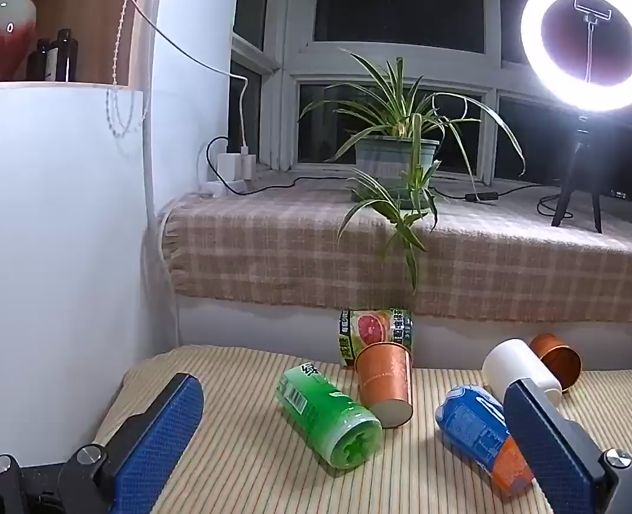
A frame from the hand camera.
Prompt: Determine the additional camera distance of point [441, 102] over point [236, 111]. No need to be exact. Spell it out.
Response: eighteen centimetres

Prompt: whats closer to the camera point [155, 178] or point [185, 398]
Response: point [185, 398]

Prompt: please estimate depth for point [105, 284]
No need to be exact. Spell it out.
Response: forty-four centimetres

Prompt: I'd like the distance from the camera to point [161, 12]. No need to be exact. Spell it out.
Response: forty-four centimetres

Prompt: Could you work out the distance between point [236, 111] and point [192, 32]? No need to be exact. Spell it out.
Response: thirty-nine centimetres

